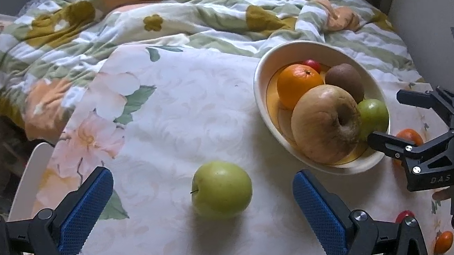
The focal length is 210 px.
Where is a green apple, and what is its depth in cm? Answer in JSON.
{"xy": [221, 190], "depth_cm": 16.0}
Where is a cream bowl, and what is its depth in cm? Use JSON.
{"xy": [262, 69], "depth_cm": 25.0}
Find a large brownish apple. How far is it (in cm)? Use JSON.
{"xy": [326, 125], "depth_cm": 15.2}
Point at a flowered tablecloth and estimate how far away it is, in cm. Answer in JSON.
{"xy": [178, 104], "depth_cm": 26.5}
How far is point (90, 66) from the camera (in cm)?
58.6
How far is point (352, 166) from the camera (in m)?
0.181
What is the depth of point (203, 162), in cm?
22.1
